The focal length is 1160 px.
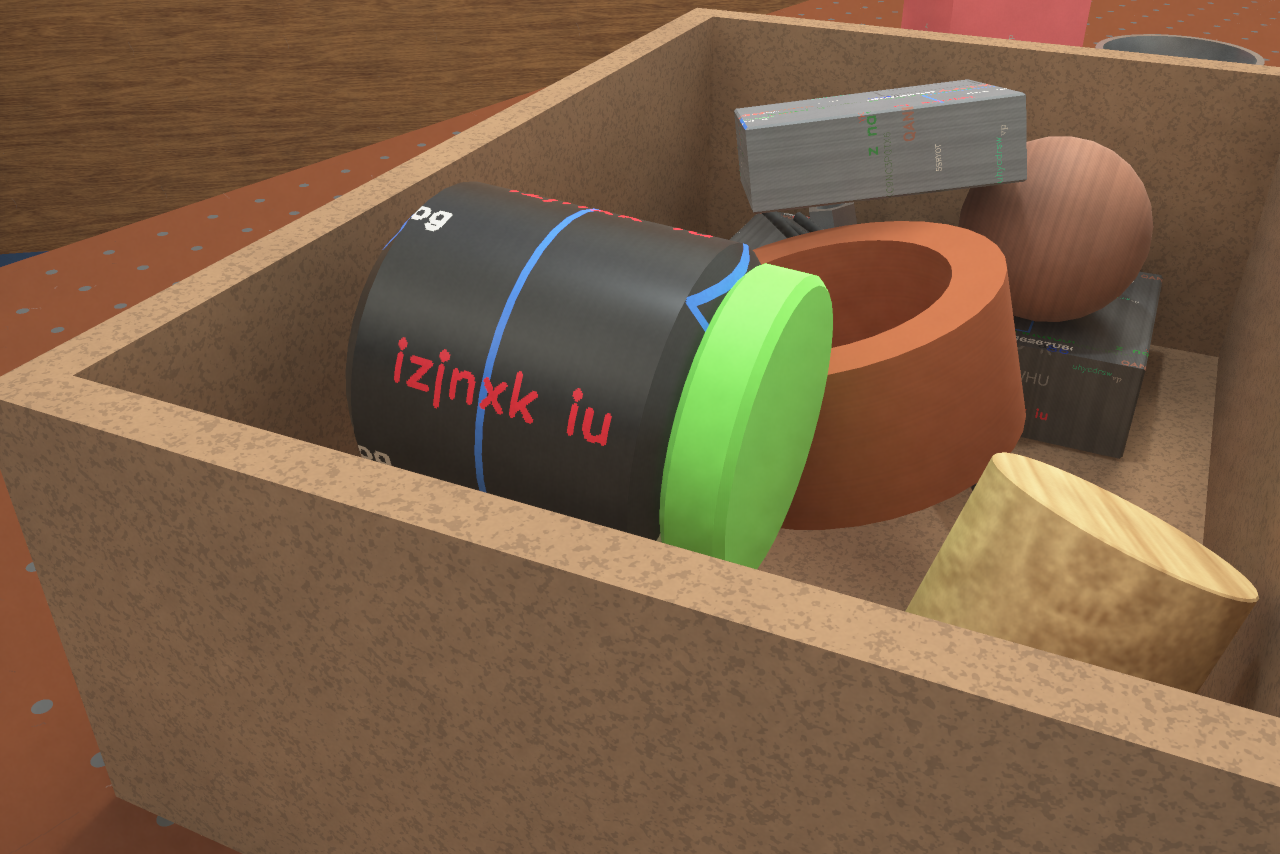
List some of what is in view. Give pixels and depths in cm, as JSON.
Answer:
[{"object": "nut", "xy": [833, 215], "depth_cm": 49.1}, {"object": "box", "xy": [881, 145], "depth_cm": 37.4}]

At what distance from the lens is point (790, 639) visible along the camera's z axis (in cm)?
17.1

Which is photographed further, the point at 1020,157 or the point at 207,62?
the point at 207,62

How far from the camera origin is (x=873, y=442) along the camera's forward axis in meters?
0.307

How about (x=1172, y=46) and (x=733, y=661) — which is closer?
(x=733, y=661)

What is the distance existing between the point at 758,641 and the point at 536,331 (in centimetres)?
9.4

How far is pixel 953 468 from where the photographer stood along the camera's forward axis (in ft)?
1.040

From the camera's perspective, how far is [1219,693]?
273 mm

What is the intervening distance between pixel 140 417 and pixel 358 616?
0.059 meters

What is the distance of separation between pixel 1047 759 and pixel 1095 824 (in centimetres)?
1.2

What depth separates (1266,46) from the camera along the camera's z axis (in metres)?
0.942

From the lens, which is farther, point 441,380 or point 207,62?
point 207,62

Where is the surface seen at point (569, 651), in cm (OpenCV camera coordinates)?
(-1.2, 3.8, 19.3)

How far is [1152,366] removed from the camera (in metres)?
0.482

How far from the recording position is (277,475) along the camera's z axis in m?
0.207

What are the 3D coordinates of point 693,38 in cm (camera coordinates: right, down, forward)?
(2.3, -16.6, 49.5)

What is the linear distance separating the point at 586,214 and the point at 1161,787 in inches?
6.60

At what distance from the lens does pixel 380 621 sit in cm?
21.2
